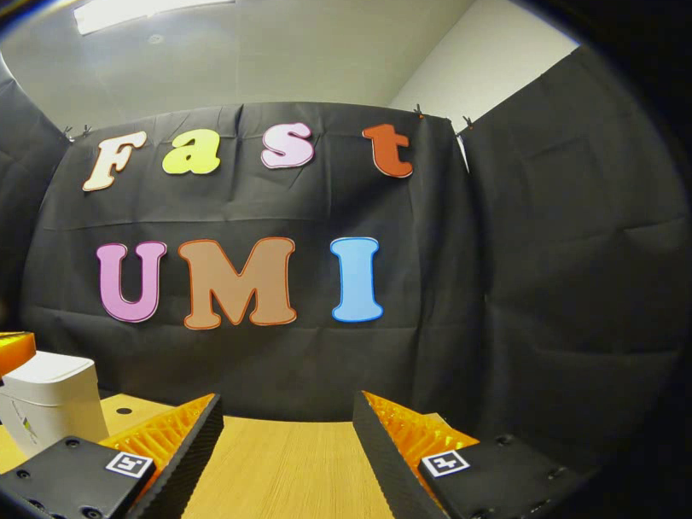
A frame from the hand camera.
The estimated depth of the surface at (63, 404) from the camera is 17.4 cm.
From where the picture was taken, the surface at (86, 411) is about 22.7 cm away.
Straight-line distance, the surface at (293, 240) to the surface at (305, 366): 44.5 cm.
